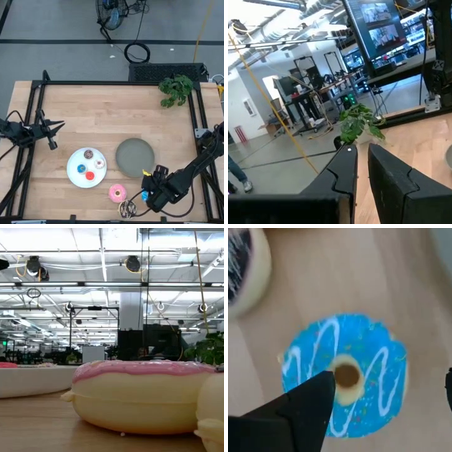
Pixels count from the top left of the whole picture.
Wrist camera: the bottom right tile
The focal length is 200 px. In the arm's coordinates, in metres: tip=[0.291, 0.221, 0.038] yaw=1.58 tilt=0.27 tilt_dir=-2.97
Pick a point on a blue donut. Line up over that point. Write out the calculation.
Blue donut: pixel (344, 374)
Going straight down, the gripper lands at: (389, 370)
Gap right in the image: about -0.026 m
Gap up in the image: about -0.002 m
Image right, in the arm's axes = (cos(yaw), sin(yaw)) = (cos(1.58), sin(1.58)) = (-0.009, 1.000)
Image up, in the arm's axes = (-sin(yaw), cos(yaw)) = (-1.000, -0.009)
Move = gap right * image right + gap up * image up = -0.026 * (-0.009, 1.000) + (-0.002) * (-1.000, -0.009) = (0.002, -0.026) m
Target = tip + move = (0.291, 0.221) + (0.002, -0.026) = (0.293, 0.195) m
Distance to move = sqrt(0.002^2 + (-0.026)^2) = 0.026 m
Lined up to begin with (within 0.02 m)? 0.026 >= 0.02, so no
